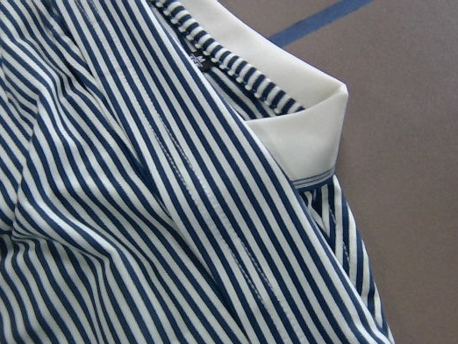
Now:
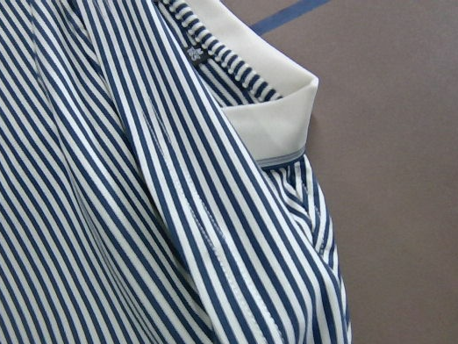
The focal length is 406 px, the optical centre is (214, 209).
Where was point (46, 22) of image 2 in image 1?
[16, 27]
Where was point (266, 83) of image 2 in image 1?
[283, 92]
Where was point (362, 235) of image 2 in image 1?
[412, 278]
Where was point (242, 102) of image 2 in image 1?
[255, 114]
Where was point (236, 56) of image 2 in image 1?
[245, 63]
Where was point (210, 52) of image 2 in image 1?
[213, 59]
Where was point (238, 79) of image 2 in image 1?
[249, 88]
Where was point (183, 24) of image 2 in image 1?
[180, 28]
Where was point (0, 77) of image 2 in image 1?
out of view
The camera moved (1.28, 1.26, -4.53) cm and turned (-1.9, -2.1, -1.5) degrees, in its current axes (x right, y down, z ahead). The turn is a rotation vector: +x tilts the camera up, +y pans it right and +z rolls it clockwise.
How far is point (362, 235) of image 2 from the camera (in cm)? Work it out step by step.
Match in image 1: (412, 278)
Lens distortion: small
Corrected for the turn = (412, 278) rotated by (1.9, 2.1, 1.5) degrees = (428, 271)
Shift in x = 428 - 362 = 66 px
Pixels from centre = 428 - 214 = 214 px
Depth = (focal length × move right - pixels from centre × move ahead) / shift = (406 × 1.28 - 214 × (-4.53)) / 66 = (519.68 - (-969.42)) / 66 = 1489.1 / 66 = 22.6 cm
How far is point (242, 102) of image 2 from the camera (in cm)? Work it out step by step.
Match in image 1: (255, 114)
Lens distortion: small
Corrected for the turn = (255, 114) rotated by (1.9, 2.1, 1.5) degrees = (273, 101)
Shift in x = 273 - 242 = 31 px
Pixels from centre = 273 - 214 = 59 px
Depth = (focal length × move right - pixels from centre × move ahead) / shift = (406 × 1.28 - 59 × (-4.53)) / 31 = (519.68 - (-267.27)) / 31 = 786.95 / 31 = 25.4 cm
